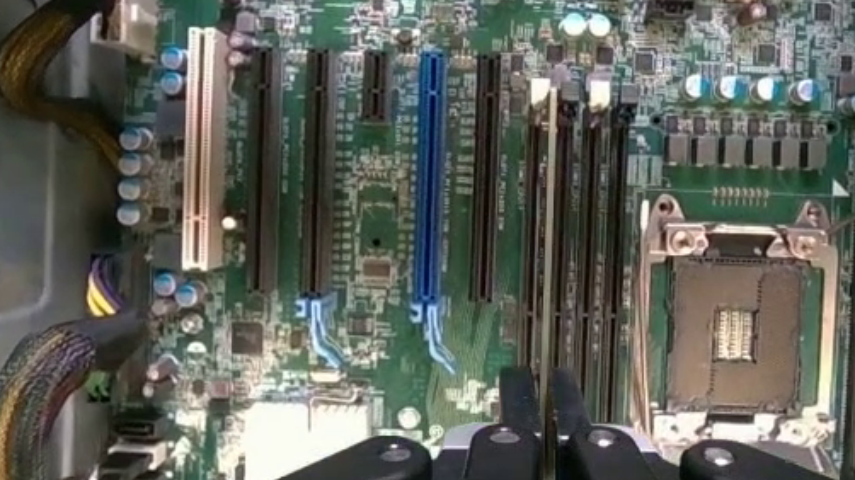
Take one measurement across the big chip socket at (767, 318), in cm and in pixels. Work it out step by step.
Real span ≈ 6.2 cm
Edge pixels: (672, 320), (836, 317)
Span in the image = √((836 - 672)² + (320 - 317)²) = 164 px
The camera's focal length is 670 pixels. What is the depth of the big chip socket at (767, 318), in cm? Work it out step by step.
Depth = focal length · real span / span in the image = 670 · 6.2 / 164 = 25.3 cm
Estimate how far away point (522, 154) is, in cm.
24.7
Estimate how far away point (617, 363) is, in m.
0.25
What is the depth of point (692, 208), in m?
0.25
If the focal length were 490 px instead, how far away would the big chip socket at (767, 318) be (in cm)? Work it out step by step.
Depth = focal length · real span / span in the image = 490 · 6.2 / 164 = 18.5 cm
